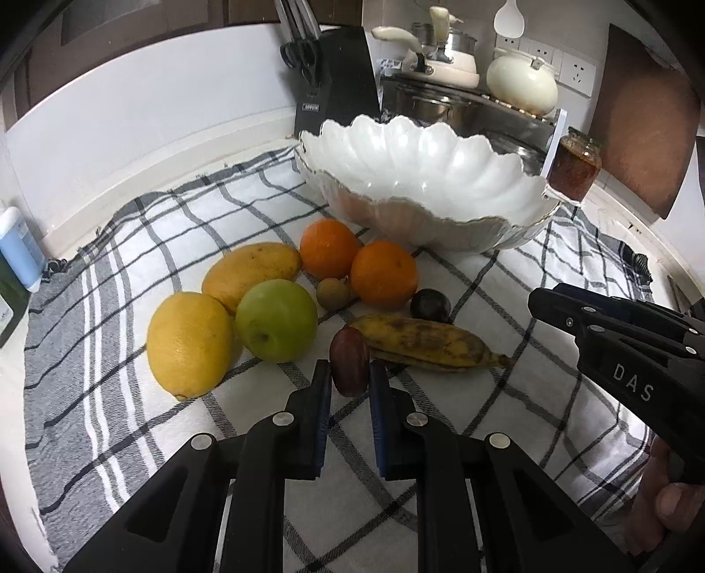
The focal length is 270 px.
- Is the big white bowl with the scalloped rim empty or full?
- The big white bowl looks empty.
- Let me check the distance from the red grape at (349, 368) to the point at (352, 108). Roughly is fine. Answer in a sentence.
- It comes to 467 mm.
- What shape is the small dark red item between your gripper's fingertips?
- Oval
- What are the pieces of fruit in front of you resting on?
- They are resting on a white cloth with a dark grey checked pattern.
